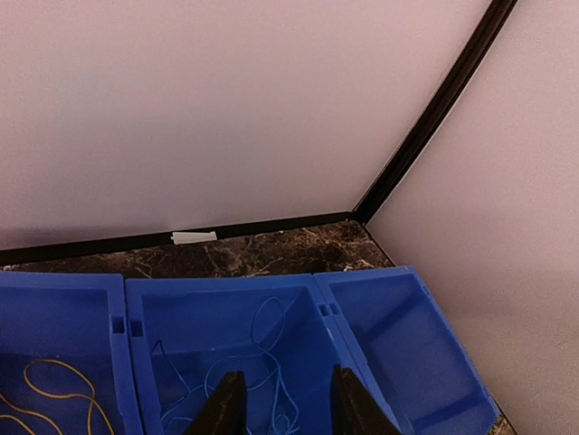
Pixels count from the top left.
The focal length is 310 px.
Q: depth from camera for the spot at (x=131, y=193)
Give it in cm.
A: 32.1
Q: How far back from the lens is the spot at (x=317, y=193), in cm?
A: 52.4
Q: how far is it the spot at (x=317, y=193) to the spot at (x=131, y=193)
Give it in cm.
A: 30.6
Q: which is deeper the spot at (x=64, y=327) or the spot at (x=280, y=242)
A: spot at (x=280, y=242)
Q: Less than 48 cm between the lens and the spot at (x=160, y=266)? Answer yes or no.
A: yes
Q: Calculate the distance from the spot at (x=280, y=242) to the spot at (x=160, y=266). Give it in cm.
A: 18.3
